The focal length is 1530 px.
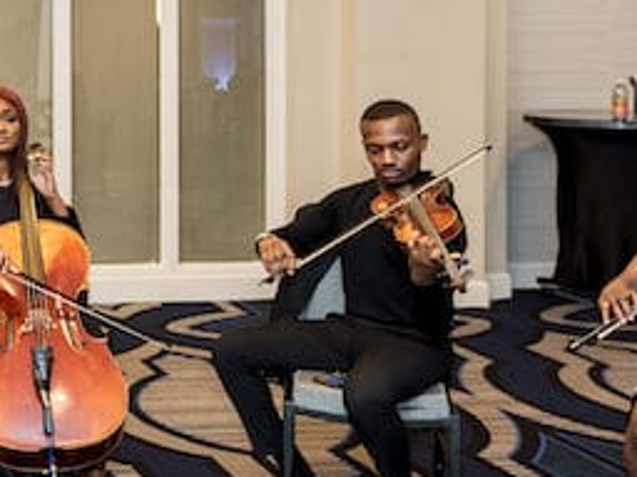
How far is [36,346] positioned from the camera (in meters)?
3.53

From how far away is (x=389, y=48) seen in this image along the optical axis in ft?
25.3

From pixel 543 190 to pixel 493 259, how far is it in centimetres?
57

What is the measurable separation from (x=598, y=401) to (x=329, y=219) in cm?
182

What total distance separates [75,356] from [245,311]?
4.12 m

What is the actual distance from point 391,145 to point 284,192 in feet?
13.8

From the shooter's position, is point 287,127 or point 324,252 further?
point 287,127

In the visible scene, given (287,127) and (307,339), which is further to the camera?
(287,127)

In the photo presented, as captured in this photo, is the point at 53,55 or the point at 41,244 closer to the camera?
the point at 41,244

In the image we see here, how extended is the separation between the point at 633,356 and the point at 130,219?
2901 mm

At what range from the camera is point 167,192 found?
8.08 m

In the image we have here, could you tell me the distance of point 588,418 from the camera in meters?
5.34

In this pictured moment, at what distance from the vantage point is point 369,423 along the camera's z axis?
3725mm

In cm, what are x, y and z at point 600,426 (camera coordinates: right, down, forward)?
(96, 64, 523)

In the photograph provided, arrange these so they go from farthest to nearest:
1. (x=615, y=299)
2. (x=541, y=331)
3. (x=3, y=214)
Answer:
(x=541, y=331) → (x=3, y=214) → (x=615, y=299)

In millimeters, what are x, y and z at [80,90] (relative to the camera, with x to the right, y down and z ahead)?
(-1249, -779, 7998)

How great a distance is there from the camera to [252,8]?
8.12 m

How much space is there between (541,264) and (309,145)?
1.48m

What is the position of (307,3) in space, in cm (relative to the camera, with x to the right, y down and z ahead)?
(-6, -123, 806)

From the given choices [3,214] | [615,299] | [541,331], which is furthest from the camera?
[541,331]

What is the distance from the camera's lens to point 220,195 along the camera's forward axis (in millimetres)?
8185

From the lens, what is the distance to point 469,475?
4547 millimetres

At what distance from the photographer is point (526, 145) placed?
331 inches
